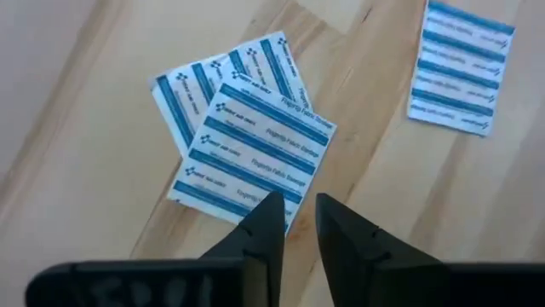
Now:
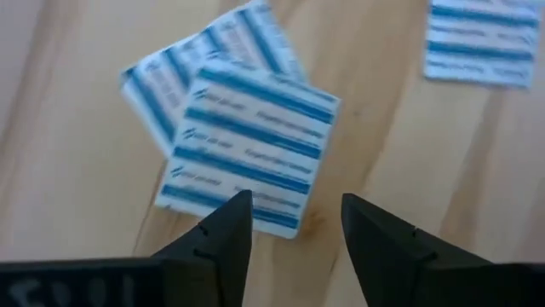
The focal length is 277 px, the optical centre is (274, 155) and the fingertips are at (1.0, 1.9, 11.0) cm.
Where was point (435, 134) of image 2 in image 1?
[410, 165]
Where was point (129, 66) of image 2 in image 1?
[160, 73]
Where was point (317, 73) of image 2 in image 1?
[319, 103]
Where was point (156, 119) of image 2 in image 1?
[178, 123]
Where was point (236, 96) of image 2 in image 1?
[250, 113]
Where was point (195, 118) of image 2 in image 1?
[212, 127]
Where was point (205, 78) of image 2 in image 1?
[225, 93]
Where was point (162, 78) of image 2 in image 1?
[188, 88]
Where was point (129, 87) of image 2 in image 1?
[157, 92]
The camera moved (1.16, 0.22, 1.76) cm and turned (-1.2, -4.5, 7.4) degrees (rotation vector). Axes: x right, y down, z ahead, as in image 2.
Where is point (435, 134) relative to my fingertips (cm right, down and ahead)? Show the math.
Same point in image 1: (410, 165)
Lens distortion: small
With the camera's turn undone = (410, 165) rotated by (1.2, 4.5, -7.4) degrees = (438, 140)
Disparity in y = 140 − 134 = 6 px, too small to triangulate
Depth ≈ 12.9 cm
Right of the camera = (x − centre x) × depth ÷ focal length = (435 − 274) × 12.9 ÷ 277 = 7.5 cm
Down from the camera = (y − centre y) × depth ÷ focal length = (134 − 155) × 12.9 ÷ 277 = -1.0 cm
From the fingertips = (right, down, depth) − fingertips = (7.5, -1.0, 12.9) − (1.0, 1.9, 11.0) = (6.5, -2.9, 1.9) cm
If I closed now, would that point be between the fingertips? no
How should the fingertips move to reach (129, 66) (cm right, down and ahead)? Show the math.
Same point in image 1: (160, 73)
Lens distortion: small
With the camera's turn undone = (160, 73) rotated by (1.2, 4.5, -7.4) degrees = (174, 83)
Disparity in x = 174 − 129 = 45 px
Pixels from centre = 174 − 274 = -100 px
Depth = (focal length × move right − pixels from centre × move ahead) ÷ disparity = (277 × 1.16 − (-100) × 1.76) ÷ 45 = (321.32 − (-176)) ÷ 45 = 497.32 ÷ 45 = 11.1 cm
Right of the camera = (x − centre x) × depth ÷ focal length = (129 − 274) × 11.1 ÷ 277 = -5.8 cm
Down from the camera = (y − centre y) × depth ÷ focal length = (66 − 155) × 11.1 ÷ 277 = -3.6 cm
From the fingertips = (right, down, depth) − fingertips = (-5.8, -3.6, 11.1) − (1.0, 1.9, 11.0) = (-6.8, -5.5, 0.1) cm
If I closed now, would that point be between the fingertips? no
